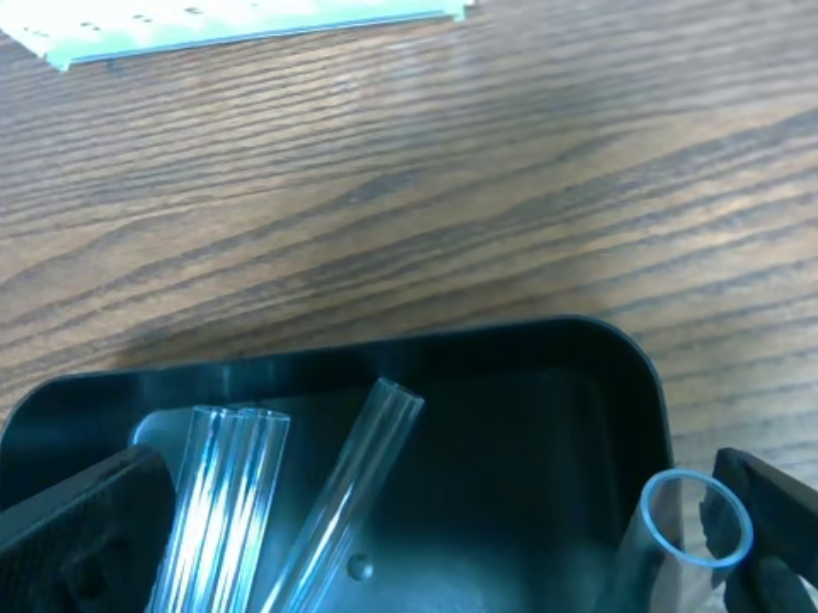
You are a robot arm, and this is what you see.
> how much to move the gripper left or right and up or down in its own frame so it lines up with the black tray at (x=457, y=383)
Right by 0.2 inches; down by 1.3 inches.
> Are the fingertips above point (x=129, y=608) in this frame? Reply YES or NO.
YES.
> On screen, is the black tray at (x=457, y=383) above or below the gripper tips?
Above.
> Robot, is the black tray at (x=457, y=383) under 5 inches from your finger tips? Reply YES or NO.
YES.
